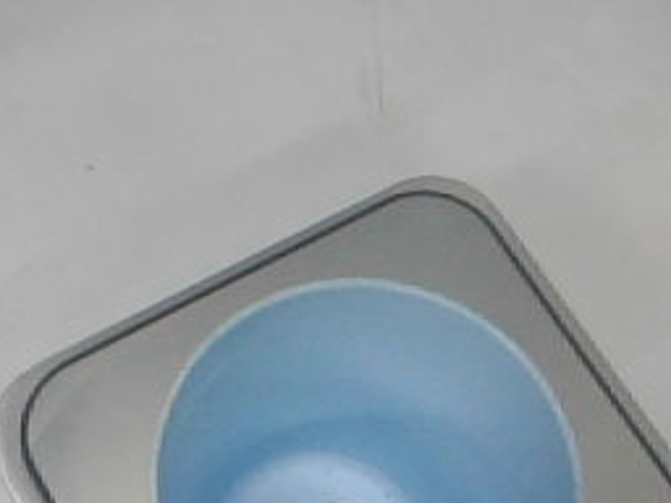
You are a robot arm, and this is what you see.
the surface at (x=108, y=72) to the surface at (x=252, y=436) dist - 15.7 centimeters.
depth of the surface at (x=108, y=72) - 38.8 centimeters.
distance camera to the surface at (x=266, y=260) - 32.7 centimeters.
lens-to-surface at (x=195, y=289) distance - 32.0 centimeters.
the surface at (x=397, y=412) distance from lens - 26.6 centimeters.
